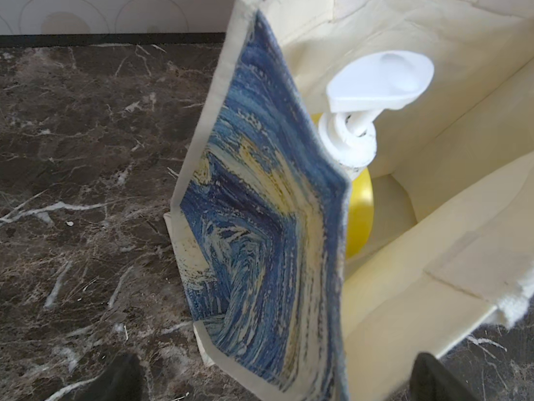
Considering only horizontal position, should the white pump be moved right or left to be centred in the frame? left
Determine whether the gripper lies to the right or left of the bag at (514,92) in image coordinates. left
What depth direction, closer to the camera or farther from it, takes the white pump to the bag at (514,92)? farther
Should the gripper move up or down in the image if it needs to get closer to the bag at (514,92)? up
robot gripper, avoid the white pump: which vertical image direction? down
